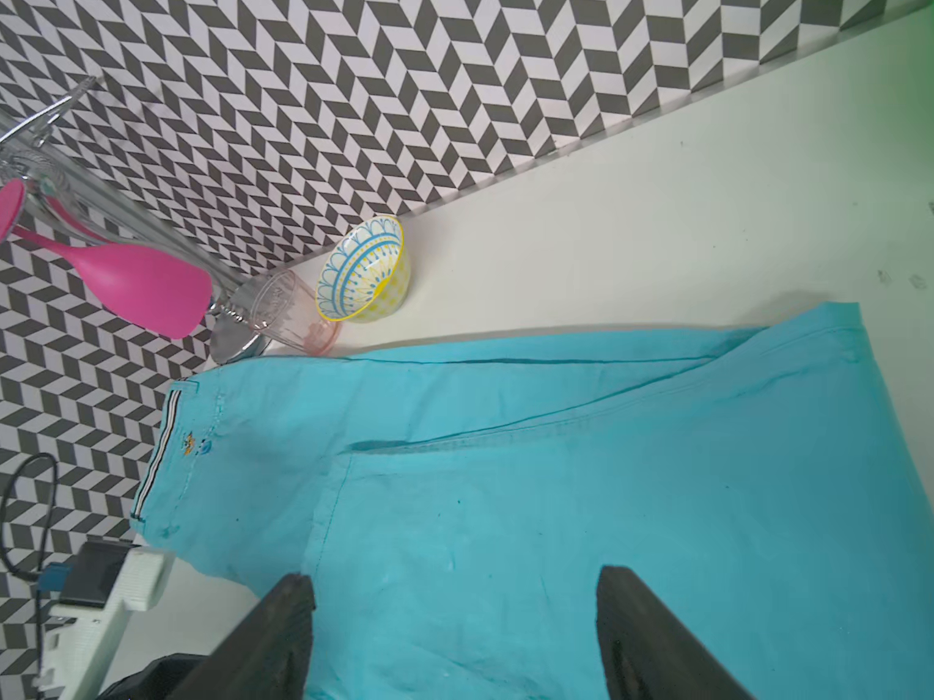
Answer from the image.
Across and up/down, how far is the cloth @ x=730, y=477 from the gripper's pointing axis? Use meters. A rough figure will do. Go 0.17 meters to the right and 0.07 meters down.
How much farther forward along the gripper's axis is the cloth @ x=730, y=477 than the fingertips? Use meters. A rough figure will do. That'd be 0.11 meters.
